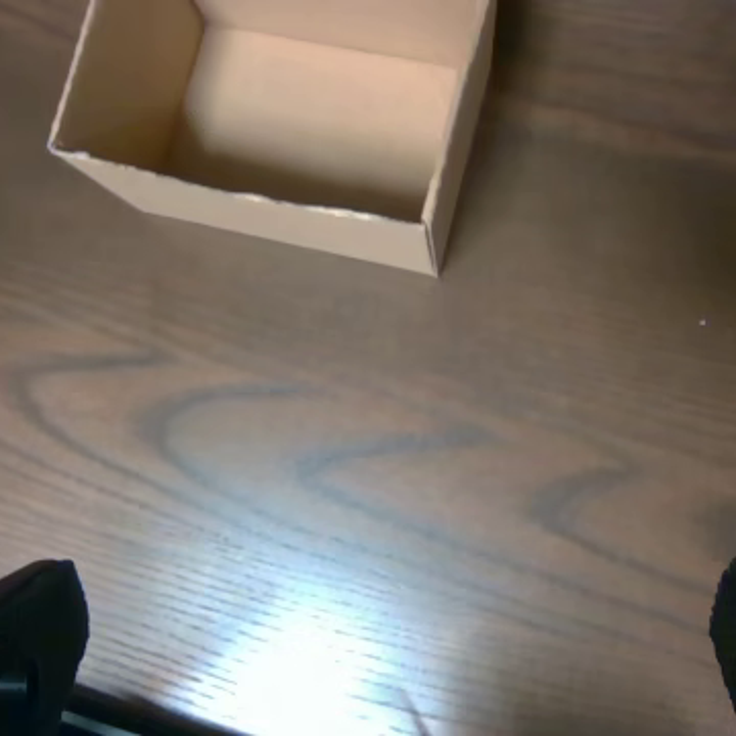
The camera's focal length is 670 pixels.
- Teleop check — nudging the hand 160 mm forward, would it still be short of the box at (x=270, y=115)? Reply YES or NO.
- YES
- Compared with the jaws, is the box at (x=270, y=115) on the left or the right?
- Left
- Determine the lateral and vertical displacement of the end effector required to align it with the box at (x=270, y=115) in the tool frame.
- Left 81 mm, up 41 mm
